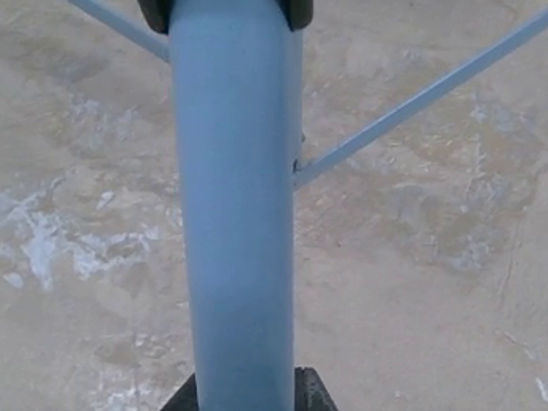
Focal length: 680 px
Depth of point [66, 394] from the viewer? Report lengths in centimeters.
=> 25.2
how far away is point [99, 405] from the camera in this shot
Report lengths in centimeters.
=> 25.1
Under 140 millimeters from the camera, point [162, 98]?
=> No.
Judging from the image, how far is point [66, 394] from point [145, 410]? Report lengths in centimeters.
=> 3.0
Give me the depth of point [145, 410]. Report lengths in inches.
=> 9.8
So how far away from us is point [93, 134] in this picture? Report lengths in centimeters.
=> 28.3
